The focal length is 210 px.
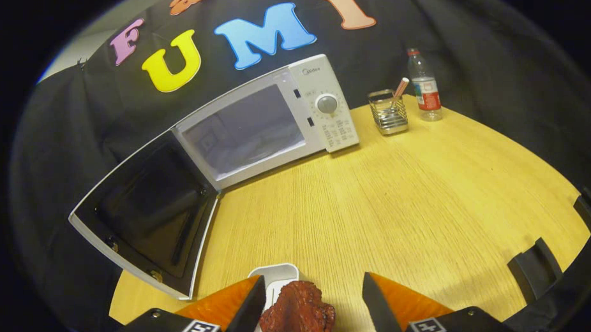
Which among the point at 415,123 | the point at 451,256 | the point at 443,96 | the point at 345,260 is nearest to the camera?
the point at 451,256

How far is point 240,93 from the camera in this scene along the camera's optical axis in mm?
394

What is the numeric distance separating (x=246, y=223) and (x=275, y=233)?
0.083m

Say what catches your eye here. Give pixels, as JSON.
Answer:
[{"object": "meat", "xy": [298, 312]}]

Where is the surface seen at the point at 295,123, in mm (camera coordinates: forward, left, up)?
(449, 1, 106)

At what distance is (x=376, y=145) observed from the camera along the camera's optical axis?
1.458 feet

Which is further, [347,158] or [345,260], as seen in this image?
[347,158]

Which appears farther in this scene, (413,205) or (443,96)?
(443,96)

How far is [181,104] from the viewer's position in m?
0.801

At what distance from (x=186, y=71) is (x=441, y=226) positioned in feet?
3.357

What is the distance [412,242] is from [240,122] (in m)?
0.419

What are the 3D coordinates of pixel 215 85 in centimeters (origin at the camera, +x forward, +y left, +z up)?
(78.0, 33.9, 39.8)

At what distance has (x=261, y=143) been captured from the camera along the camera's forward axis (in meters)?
0.500

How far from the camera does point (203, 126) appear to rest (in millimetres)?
441

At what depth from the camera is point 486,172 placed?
0.785 ft

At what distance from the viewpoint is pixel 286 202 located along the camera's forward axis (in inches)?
15.36

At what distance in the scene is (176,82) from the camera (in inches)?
29.65

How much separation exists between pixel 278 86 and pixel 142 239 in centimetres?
38.2
